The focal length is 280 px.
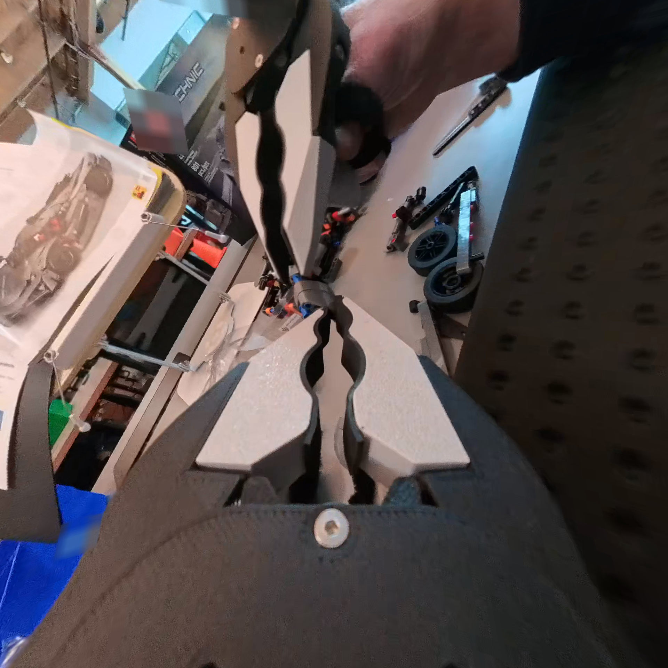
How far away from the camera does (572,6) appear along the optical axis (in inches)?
6.49

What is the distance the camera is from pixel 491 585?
4.3 centimetres

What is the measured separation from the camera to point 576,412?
0.391 ft

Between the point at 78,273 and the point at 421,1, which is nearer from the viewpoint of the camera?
the point at 421,1

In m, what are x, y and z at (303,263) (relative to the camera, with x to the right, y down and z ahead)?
(-0.016, -0.037, 0.149)

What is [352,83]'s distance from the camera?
0.490 ft

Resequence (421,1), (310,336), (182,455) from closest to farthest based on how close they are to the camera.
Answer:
(182,455) < (310,336) < (421,1)

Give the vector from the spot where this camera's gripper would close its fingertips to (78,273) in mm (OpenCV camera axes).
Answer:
(-298, -55, 176)

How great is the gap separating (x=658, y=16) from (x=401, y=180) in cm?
20.0

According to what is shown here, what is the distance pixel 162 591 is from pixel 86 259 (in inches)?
16.34

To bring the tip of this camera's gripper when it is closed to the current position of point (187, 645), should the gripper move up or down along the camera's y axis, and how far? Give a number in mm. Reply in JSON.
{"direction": "down", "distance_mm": 57}

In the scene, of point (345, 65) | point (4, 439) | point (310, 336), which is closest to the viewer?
point (310, 336)

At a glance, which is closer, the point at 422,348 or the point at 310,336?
the point at 310,336

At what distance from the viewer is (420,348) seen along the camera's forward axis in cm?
20.8

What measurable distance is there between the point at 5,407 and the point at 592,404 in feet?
1.74

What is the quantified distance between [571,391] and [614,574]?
6.4 centimetres

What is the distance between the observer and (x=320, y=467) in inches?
8.73

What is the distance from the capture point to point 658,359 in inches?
4.37

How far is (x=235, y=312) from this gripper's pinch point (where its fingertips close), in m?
0.37

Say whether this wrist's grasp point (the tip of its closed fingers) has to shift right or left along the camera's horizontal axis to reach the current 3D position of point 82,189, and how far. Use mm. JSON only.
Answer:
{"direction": "left", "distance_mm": 316}

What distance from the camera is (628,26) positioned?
17.4 centimetres

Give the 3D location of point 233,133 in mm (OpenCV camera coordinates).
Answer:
(-62, -125, 174)

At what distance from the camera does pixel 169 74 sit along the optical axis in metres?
0.48

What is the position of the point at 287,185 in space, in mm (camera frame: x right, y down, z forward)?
(-24, -75, 142)

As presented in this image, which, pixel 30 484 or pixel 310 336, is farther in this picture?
pixel 30 484

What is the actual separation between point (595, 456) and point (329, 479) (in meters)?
0.16

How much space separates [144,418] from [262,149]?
597 millimetres
